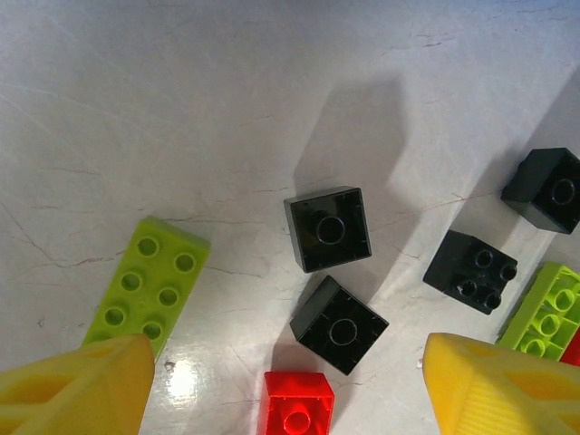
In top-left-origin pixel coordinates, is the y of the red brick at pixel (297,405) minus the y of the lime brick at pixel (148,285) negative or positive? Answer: Positive.
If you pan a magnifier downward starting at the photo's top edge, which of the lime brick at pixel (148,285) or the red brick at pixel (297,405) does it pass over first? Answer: The lime brick.
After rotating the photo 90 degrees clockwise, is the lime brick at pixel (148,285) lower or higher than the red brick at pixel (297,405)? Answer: Higher.
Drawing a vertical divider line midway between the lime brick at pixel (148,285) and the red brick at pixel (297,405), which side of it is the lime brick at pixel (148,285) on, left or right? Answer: Left.
